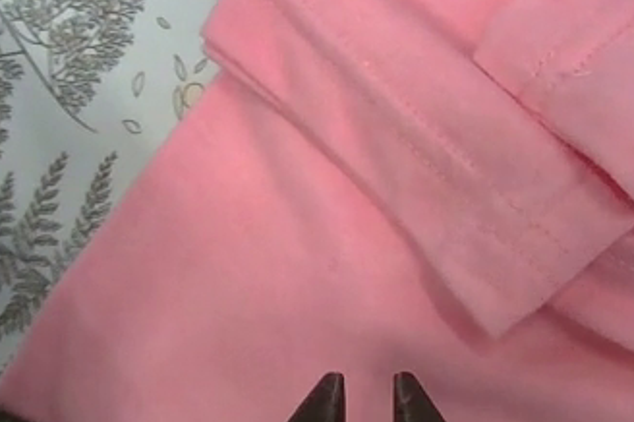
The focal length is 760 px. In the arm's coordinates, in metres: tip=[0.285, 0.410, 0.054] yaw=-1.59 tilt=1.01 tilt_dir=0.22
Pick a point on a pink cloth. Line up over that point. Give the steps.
Pink cloth: pixel (470, 128)
Where the gripper would land: (412, 387)
Offset right in the image ~ 0.018 m
Offset up in the image ~ 0.054 m
Image right, in the arm's axes = (cos(yaw), sin(yaw)) = (cos(-1.59), sin(-1.59)) = (-0.019, -1.000)
Image up, in the arm's axes = (-sin(yaw), cos(yaw)) = (1.000, -0.019)
Move = offset right * image right + offset up * image up = 0.018 * (-0.019, -1.000) + 0.054 * (1.000, -0.019) = (0.054, -0.019) m
New position = tip + move = (0.285, 0.410) + (0.054, -0.019) = (0.339, 0.391) m
Length of the move = sqrt(0.054**2 + (-0.019)**2) = 0.057 m
Already lined up (within 0.02 m)? 0.057 >= 0.02, so no
